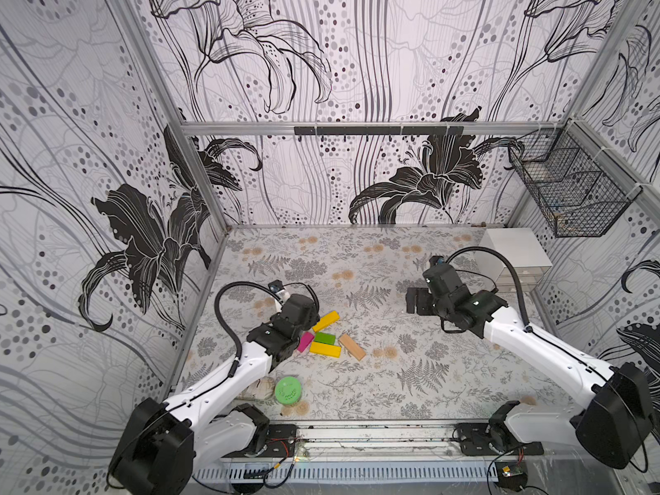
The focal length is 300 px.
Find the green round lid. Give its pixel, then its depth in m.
(288, 390), 0.791 m
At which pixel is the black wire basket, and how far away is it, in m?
(573, 182), 0.908 m
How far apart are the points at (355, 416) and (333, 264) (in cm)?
51.5
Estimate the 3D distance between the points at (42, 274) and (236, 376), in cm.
40.2
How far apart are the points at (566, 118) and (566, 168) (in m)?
0.153
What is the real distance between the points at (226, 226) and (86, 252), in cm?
63.8
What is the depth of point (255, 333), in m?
0.599
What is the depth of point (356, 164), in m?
1.069
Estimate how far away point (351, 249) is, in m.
1.166
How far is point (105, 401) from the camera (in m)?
0.691
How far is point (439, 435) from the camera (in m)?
0.763
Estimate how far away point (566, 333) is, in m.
0.965
